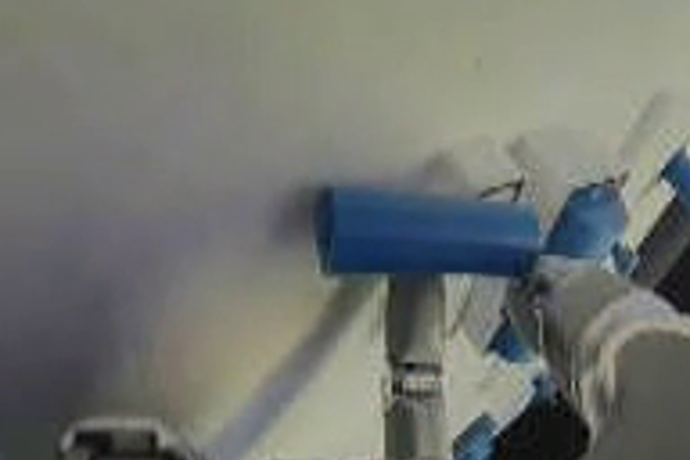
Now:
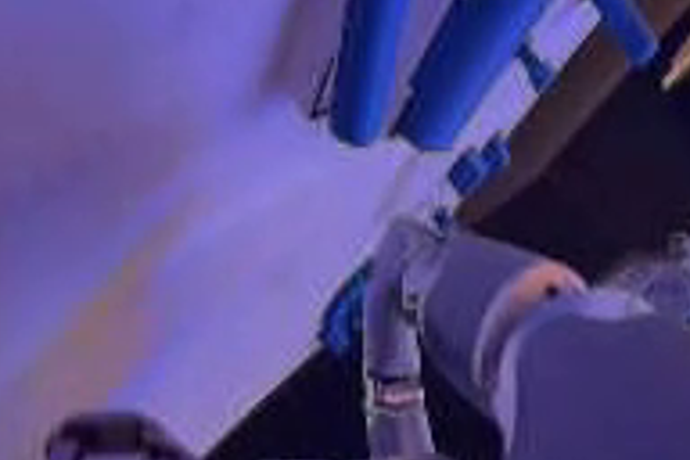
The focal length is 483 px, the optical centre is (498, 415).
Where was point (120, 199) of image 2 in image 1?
[260, 429]
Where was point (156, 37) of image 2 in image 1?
[286, 321]
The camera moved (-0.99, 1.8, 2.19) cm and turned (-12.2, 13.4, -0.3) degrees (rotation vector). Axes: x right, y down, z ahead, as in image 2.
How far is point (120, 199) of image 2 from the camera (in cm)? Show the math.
In image 1: (260, 429)
Lens distortion: too large to triangulate
Estimated depth ~ 9.0 cm
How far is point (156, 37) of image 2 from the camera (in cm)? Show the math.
In image 1: (286, 321)
Lens distortion: too large to triangulate
Estimated depth ~ 6.8 cm
